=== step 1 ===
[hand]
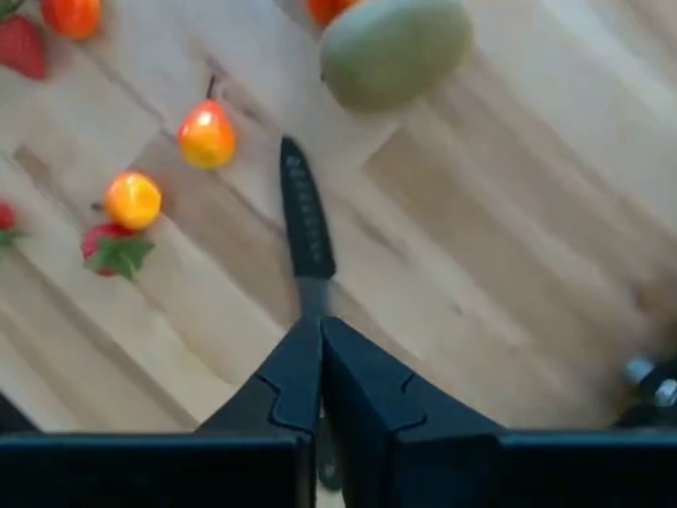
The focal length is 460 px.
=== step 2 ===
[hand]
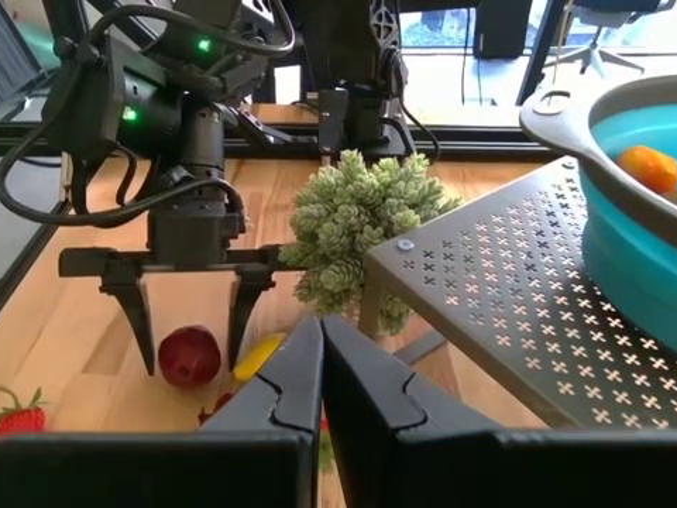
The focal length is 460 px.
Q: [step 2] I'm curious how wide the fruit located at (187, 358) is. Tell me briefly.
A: About 4.5 cm, judging by the image.
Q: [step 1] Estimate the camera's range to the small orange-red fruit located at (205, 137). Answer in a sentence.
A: I'd say 24.0 cm.
